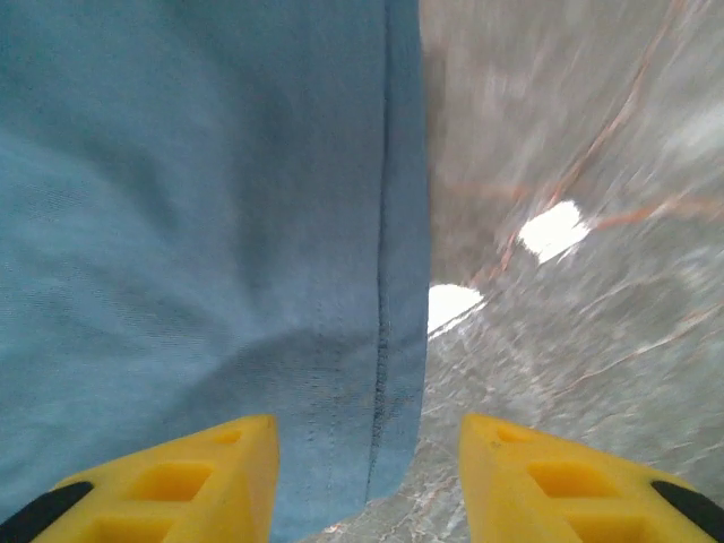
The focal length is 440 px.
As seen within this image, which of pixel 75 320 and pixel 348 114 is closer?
pixel 348 114

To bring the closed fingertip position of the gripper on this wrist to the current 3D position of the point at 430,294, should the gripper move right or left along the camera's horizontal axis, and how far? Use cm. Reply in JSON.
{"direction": "right", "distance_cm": 1.8}

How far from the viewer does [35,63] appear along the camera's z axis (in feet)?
0.368

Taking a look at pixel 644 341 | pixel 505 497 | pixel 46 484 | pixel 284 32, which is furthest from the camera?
pixel 46 484

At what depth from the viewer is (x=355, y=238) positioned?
125 mm

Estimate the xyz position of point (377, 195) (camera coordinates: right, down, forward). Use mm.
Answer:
(3, -20, 121)

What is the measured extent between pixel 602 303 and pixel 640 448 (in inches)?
2.31

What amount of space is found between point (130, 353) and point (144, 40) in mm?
93

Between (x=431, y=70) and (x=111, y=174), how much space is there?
90 millimetres

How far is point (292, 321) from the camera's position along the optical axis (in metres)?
0.136

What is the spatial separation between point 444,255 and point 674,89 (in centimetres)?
6.9

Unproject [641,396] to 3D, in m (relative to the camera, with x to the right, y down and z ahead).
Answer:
(0.088, 0.041, 0.140)

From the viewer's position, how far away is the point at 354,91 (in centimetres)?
11.1

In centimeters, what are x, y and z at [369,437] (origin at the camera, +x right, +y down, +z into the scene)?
(0.1, 5.8, 15.1)

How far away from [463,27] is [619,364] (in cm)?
10.8

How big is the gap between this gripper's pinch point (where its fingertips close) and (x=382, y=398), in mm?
53

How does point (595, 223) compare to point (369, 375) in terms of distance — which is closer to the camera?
point (595, 223)

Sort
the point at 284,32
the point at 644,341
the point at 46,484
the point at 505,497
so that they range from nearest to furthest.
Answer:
the point at 505,497, the point at 284,32, the point at 644,341, the point at 46,484

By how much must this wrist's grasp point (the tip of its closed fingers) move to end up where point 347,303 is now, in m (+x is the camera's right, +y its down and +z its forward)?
(-0.006, -0.024, 0.040)

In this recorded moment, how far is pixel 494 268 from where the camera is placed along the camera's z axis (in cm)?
12.7

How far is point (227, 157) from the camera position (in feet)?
0.389

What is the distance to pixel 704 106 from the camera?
109 mm

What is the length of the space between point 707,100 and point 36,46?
0.168 metres

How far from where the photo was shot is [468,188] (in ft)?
0.390

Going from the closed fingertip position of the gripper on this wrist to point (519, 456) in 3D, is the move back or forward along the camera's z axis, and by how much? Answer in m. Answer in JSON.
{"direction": "back", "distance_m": 0.022}

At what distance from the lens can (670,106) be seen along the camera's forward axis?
0.109 metres
